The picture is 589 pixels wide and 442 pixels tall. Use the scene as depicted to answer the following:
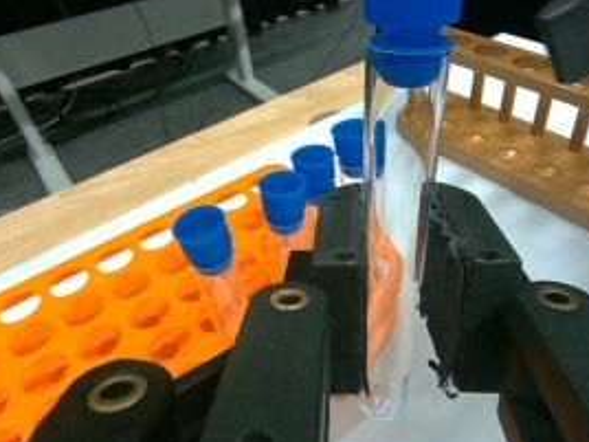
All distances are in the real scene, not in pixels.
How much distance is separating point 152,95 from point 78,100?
295 mm

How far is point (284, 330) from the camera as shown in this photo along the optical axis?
2.56 inches

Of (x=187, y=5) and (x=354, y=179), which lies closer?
(x=354, y=179)

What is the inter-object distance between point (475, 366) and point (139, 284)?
0.19 meters

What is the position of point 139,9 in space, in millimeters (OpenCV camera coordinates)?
(-487, -673, 1562)

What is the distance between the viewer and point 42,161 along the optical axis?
5.180 ft

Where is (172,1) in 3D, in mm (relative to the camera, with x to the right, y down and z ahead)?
(-402, -736, 1629)

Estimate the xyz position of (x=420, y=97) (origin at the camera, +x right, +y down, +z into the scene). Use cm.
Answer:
(1.8, -1.8, 6.6)

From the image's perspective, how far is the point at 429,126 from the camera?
0.07 meters

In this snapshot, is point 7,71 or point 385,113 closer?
point 385,113

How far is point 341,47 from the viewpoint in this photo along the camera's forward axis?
210.5 centimetres

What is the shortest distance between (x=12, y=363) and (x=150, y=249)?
0.245ft

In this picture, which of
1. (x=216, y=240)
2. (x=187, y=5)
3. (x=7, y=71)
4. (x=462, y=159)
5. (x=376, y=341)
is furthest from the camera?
(x=187, y=5)

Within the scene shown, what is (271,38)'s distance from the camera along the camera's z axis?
225.0 centimetres

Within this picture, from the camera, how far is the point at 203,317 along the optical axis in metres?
0.22

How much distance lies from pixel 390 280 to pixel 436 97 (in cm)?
3.4

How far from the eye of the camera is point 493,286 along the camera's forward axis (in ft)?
0.23

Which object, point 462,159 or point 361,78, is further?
point 361,78

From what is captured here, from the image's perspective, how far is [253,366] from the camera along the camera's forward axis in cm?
5.9

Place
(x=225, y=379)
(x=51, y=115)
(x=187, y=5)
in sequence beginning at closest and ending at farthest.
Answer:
1. (x=225, y=379)
2. (x=187, y=5)
3. (x=51, y=115)

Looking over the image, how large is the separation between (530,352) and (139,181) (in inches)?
15.73

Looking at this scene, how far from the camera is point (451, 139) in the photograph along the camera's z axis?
35.2 centimetres

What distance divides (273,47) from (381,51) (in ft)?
7.38
